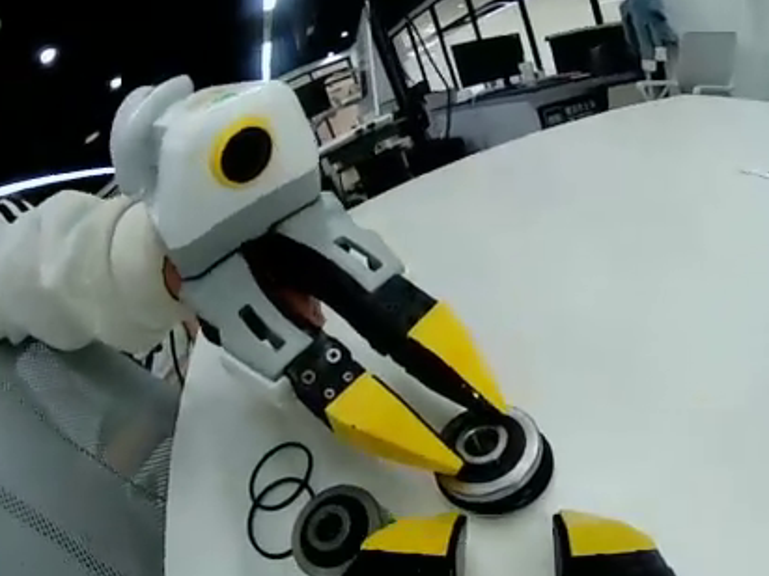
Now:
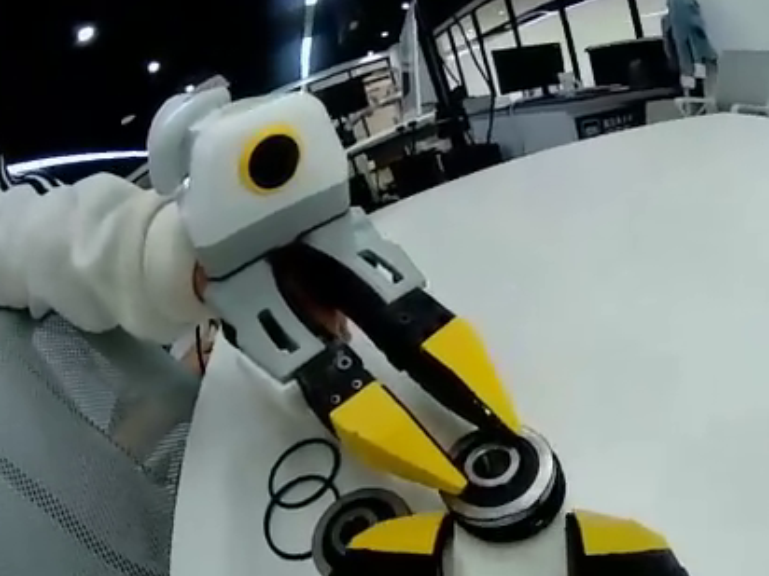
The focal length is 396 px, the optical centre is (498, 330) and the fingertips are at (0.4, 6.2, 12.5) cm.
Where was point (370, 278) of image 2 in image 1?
[349, 267]
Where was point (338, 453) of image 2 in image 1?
[311, 455]
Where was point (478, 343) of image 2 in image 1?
[461, 328]
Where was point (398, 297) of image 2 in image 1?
[379, 285]
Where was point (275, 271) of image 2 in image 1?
[251, 265]
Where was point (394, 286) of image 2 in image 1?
[374, 273]
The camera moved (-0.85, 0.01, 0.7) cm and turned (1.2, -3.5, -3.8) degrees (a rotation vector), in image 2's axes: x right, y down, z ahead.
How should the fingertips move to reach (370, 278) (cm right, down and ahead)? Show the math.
Match in image 1: (349, 267)
Lens distortion: too large to triangulate
Depth ≈ 14.7 cm
Right of the camera ≈ -5.0 cm
Down from the camera ≈ -2.0 cm
Offset = (right, down, depth) − fingertips = (-5.0, -2.0, 14.7) − (0.4, 6.2, 12.5) = (-5.4, -8.2, 2.2) cm
Between the fingers? no
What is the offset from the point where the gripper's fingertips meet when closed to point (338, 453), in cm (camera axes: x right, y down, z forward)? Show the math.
Match in image 1: (311, 455)
Lens distortion: too large to triangulate
Depth ≈ 17.5 cm
Right of the camera ≈ -7.8 cm
Down from the camera ≈ 6.0 cm
Offset = (right, down, depth) − fingertips = (-7.8, 6.0, 17.5) − (0.4, 6.2, 12.5) = (-8.2, -0.2, 5.0) cm
Between the fingers? no
